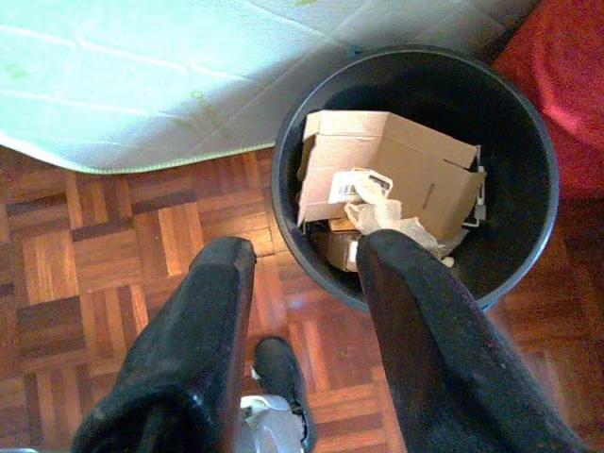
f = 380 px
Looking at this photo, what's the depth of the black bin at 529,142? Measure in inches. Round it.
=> approximately 16 in
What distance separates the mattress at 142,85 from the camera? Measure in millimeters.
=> approximately 430 mm
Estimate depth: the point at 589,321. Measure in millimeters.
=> approximately 645 mm
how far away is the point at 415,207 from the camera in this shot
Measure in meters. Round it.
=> approximately 0.50 m
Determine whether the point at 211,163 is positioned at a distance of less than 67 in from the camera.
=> yes
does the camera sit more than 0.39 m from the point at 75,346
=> yes
